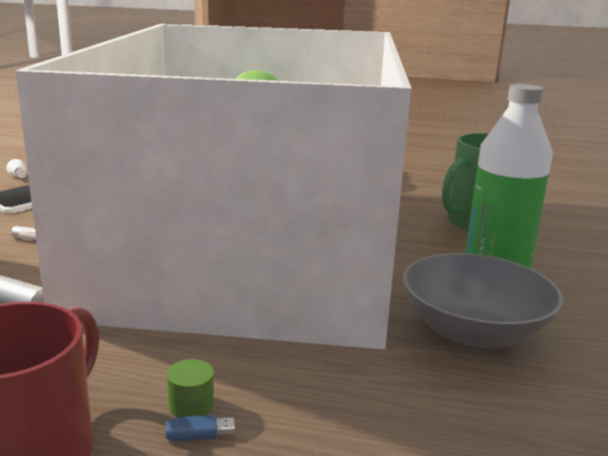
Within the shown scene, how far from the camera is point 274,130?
1.651 ft

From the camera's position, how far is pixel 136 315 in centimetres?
57.4

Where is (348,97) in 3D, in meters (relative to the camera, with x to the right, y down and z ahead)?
(0.032, -0.096, 0.490)

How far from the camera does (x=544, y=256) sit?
0.761m

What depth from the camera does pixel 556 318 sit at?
629 mm

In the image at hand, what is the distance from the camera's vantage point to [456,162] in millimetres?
788

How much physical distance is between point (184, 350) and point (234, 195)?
0.138 m

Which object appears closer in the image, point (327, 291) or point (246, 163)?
point (246, 163)

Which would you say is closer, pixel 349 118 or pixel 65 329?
pixel 65 329

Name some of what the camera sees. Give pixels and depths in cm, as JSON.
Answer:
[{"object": "bottle", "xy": [511, 181], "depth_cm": 64.0}, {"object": "bulb", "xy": [16, 168], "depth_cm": 93.0}, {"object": "mug", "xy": [20, 399], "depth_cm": 36.7}]

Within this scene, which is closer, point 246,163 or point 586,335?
point 246,163

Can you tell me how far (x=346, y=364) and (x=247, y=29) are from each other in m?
0.498

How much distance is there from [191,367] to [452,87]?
1.442m

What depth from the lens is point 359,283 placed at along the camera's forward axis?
1.789 ft

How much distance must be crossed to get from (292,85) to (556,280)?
381 millimetres

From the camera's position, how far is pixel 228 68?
0.881 metres

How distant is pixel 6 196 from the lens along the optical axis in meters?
0.853

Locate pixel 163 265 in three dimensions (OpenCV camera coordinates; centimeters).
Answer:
(-11.8, 3.2, 55.4)
